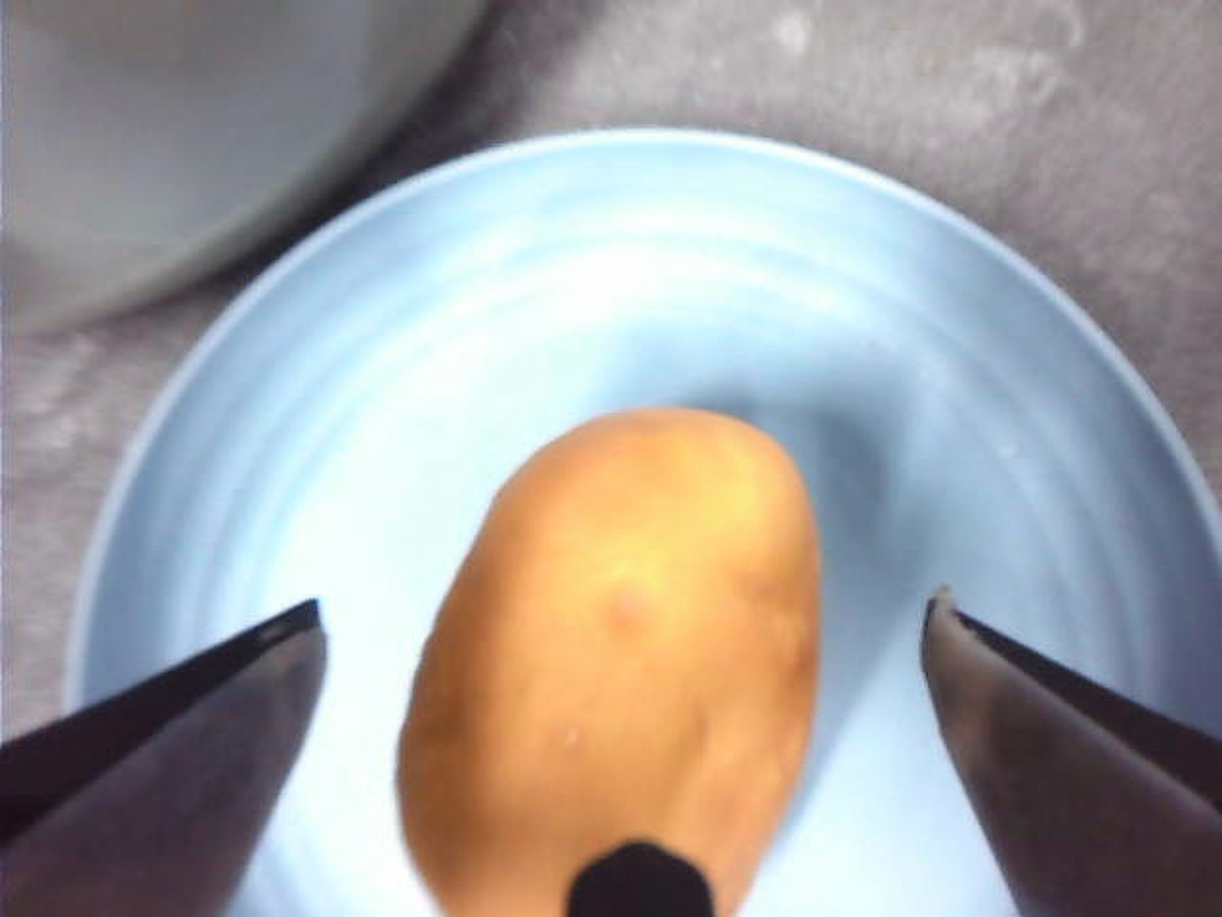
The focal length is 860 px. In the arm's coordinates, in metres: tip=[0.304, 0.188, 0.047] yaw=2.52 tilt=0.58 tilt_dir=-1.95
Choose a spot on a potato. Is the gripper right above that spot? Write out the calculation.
Potato: at (621, 652)
Going straight down, the gripper lands at: (625, 622)
Error right in the image: about 0.003 m
Error up in the image: about -0.004 m
Image right, in the arm's axes = (cos(yaw), sin(yaw)) = (cos(2.52), sin(2.52)) = (-0.813, 0.582)
Image up, in the arm's axes = (-sin(yaw), cos(yaw)) = (-0.582, -0.813)
Move = error right * image right + error up * image up = 0.003 * (-0.813, 0.582) + (-0.004) * (-0.582, -0.813) = (0.000, 0.005) m
Goal = tip + move = (0.304, 0.188) + (0.000, 0.005) = (0.304, 0.193) m
Distance to move = sqrt(0.000^2 + 0.005^2) = 0.005 m
Lined up (within 0.02 m)? 0.005 < 0.02, so yes
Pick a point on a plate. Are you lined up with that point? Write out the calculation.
Plate: at (575, 268)
Going straight down, the gripper lands at: (625, 622)
Error right in the image: about -0.015 m
Error up in the image: about 0.068 m
Image right, in the arm's axes = (cos(yaw), sin(yaw)) = (cos(2.52), sin(2.52)) = (-0.813, 0.582)
Image up, in the arm's axes = (-sin(yaw), cos(yaw)) = (-0.582, -0.813)
Move = error right * image right + error up * image up = -0.015 * (-0.813, 0.582) + 0.068 * (-0.582, -0.813) = (-0.027, -0.064) m
Goal = tip + move = (0.304, 0.188) + (-0.027, -0.064) = (0.277, 0.124) m
Distance to move = sqrt((-0.027)^2 + (-0.064)^2) = 0.069 m
Lined up (within 0.02 m)? 0.069 >= 0.02, so no
